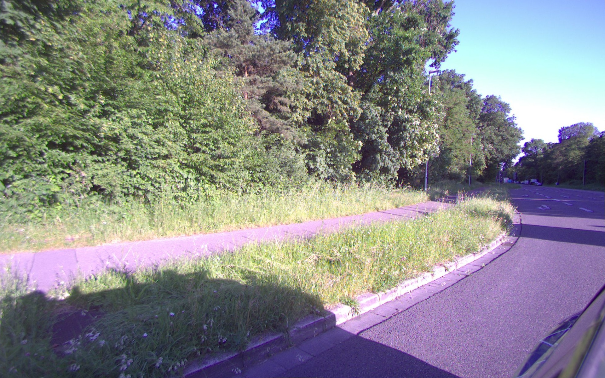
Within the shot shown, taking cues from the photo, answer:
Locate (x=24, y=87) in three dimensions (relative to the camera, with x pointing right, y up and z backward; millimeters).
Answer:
(-5463, 1879, -6231)

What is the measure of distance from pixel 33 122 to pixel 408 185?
21.7 metres

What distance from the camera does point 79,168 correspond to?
7.01 meters

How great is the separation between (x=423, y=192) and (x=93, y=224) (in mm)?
17340

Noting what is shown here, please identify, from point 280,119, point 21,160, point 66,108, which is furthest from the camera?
point 280,119

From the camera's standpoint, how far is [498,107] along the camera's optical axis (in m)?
64.6

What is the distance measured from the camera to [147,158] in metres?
7.77

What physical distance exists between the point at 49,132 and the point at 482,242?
9457 millimetres

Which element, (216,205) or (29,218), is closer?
(29,218)

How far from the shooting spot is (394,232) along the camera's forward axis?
6.06m

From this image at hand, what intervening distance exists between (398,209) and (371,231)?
8159 mm

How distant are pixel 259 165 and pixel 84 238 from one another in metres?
5.82

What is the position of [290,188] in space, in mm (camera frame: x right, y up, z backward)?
(-286, -115, -11234)

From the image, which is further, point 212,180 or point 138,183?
point 212,180

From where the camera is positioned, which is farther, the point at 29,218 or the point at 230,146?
the point at 230,146

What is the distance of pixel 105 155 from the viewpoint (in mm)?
7556

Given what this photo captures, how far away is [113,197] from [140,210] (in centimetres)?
70

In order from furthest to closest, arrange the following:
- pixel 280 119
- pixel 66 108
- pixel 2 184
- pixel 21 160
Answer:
1. pixel 280 119
2. pixel 66 108
3. pixel 21 160
4. pixel 2 184

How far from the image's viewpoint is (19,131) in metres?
6.29

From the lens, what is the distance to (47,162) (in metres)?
7.93

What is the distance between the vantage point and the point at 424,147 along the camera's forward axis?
19233 mm

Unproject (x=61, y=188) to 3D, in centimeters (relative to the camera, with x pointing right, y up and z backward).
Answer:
(-540, -7, -714)

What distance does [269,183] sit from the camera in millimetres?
10557
